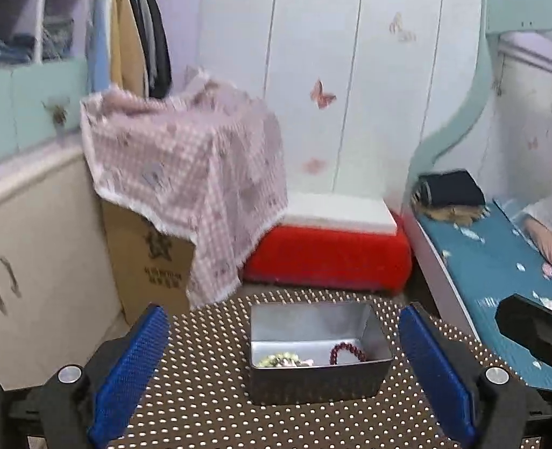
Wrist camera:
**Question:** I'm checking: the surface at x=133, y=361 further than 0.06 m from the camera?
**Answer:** yes

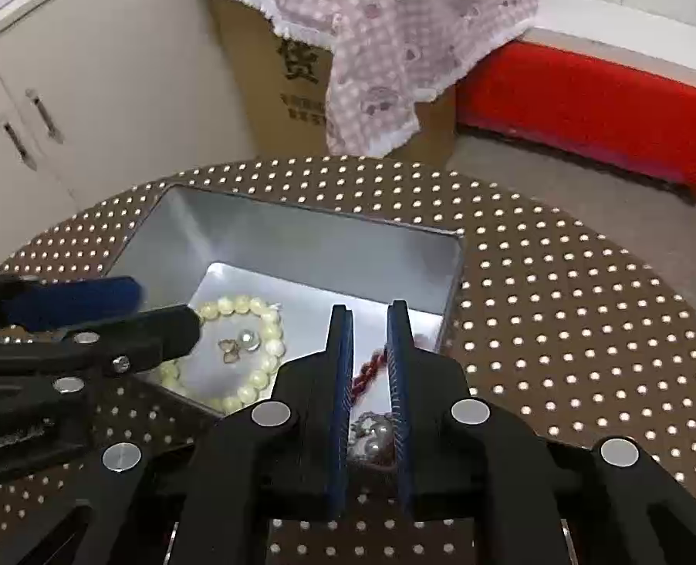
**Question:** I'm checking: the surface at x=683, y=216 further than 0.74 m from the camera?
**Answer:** yes

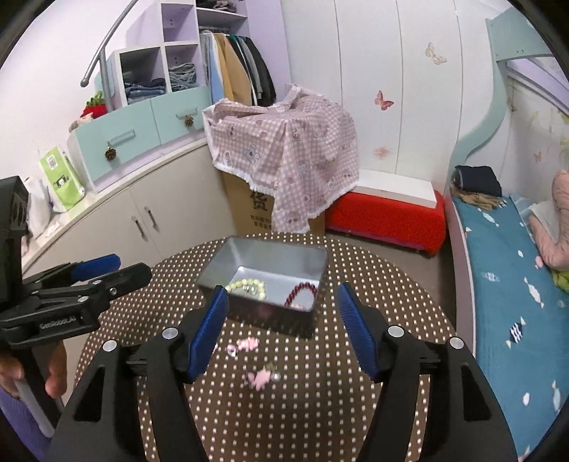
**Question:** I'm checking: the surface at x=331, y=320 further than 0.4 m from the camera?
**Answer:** no

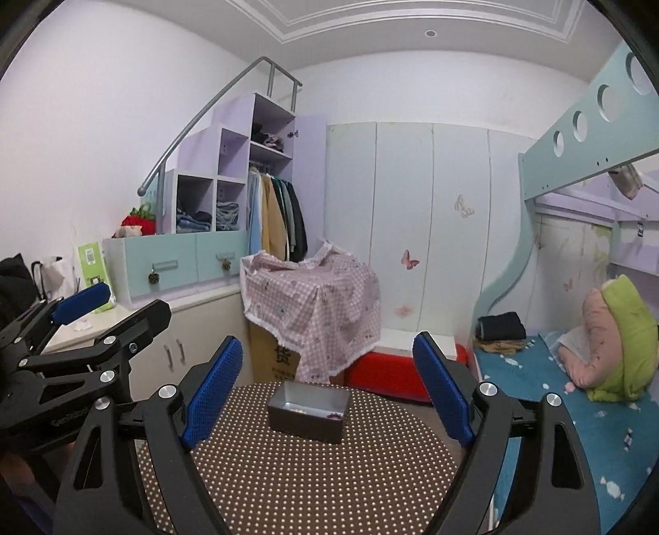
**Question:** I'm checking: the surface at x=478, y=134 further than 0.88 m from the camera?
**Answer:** yes

